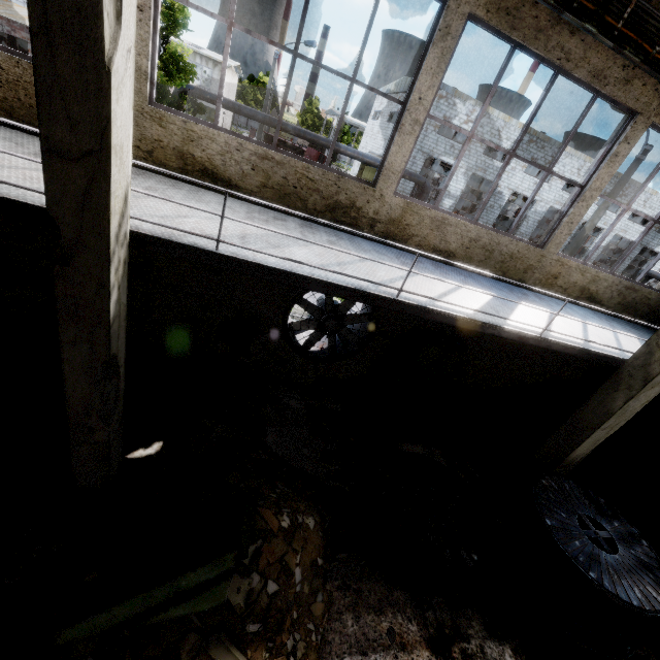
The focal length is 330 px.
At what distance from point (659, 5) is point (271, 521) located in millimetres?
9743

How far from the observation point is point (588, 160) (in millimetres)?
28656

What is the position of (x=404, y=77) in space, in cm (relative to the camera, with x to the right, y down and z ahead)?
(707, -2384, 3120)

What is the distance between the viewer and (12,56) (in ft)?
14.3

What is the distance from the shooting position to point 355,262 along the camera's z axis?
199 inches

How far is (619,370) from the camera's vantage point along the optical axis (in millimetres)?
5648

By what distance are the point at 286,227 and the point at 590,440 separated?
6561 millimetres

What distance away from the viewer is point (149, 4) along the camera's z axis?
4270 mm

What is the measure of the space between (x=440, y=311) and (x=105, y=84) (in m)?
4.12

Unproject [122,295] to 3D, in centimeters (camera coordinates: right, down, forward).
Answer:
(-222, -37, 353)

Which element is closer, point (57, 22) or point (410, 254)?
point (57, 22)

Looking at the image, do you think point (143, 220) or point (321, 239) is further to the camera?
point (321, 239)

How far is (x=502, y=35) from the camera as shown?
5.02 m

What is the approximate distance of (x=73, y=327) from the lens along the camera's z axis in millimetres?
3326

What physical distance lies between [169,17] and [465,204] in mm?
42660

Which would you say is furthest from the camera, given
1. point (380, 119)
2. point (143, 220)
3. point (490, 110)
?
point (380, 119)

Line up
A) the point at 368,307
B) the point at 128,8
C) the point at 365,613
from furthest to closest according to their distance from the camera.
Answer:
the point at 368,307, the point at 365,613, the point at 128,8

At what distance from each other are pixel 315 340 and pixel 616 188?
39.8 ft

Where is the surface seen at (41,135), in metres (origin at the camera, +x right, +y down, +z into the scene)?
(-2.13, -1.44, 2.44)

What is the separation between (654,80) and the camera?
5.61 m

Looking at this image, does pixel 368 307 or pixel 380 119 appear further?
pixel 380 119

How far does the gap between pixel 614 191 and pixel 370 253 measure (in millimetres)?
11378

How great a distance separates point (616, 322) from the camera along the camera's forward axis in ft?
26.6
